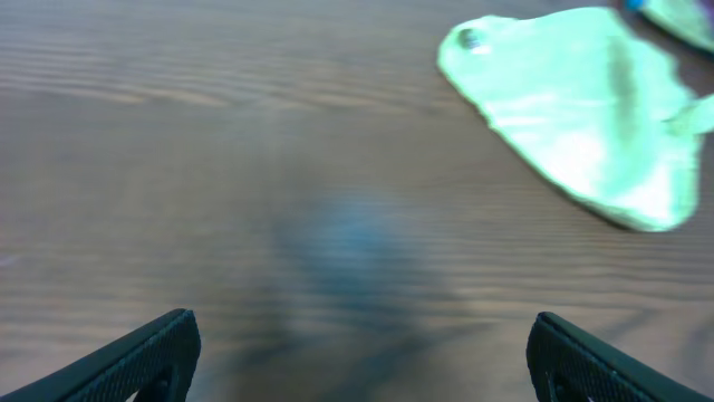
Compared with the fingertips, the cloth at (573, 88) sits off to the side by 0.217m right.
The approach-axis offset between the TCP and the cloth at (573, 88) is 0.306m.
